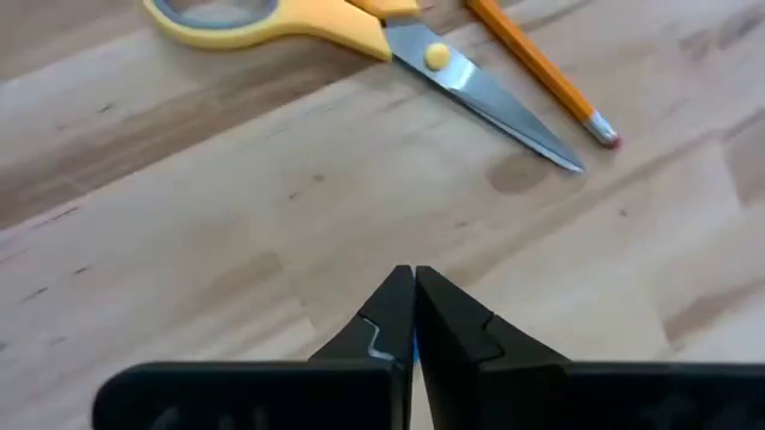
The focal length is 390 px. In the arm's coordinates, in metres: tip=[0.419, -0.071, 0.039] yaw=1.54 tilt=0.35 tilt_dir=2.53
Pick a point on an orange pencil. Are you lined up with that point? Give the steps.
Orange pencil: at (521, 47)
Spot straight below the gripper: (385, 258)
Error right in the picture: about 0.056 m
Error up in the picture: about 0.088 m
Picture right, in the arm's axes = (cos(yaw), sin(yaw)) = (cos(1.54), sin(1.54)) = (0.031, 1.000)
Picture up, in the arm's axes = (-sin(yaw), cos(yaw)) = (-1.000, 0.031)
Move = error right * picture right + error up * picture up = 0.056 * (0.031, 1.000) + 0.088 * (-1.000, 0.031) = (-0.086, 0.059) m
Goal = tip + move = (0.419, -0.071) + (-0.086, 0.059) = (0.333, -0.012) m
Distance to move = sqrt((-0.086)^2 + 0.059^2) = 0.104 m
Lined up (within 0.02 m)? 0.104 >= 0.02, so no
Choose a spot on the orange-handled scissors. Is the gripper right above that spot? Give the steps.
Orange-handled scissors: at (397, 37)
Spot straight below the gripper: (385, 258)
Error right in the picture: about 0.003 m
Error up in the picture: about 0.087 m
Picture right, in the arm's axes = (cos(yaw), sin(yaw)) = (cos(1.54), sin(1.54)) = (0.031, 1.000)
Picture up, in the arm's axes = (-sin(yaw), cos(yaw)) = (-1.000, 0.031)
Move = error right * picture right + error up * picture up = 0.003 * (0.031, 1.000) + 0.087 * (-1.000, 0.031) = (-0.087, 0.006) m
Goal = tip + move = (0.419, -0.071) + (-0.087, 0.006) = (0.332, -0.065) m
Distance to move = sqrt((-0.087)^2 + 0.006^2) = 0.087 m
Lined up (within 0.02 m)? 0.087 >= 0.02, so no
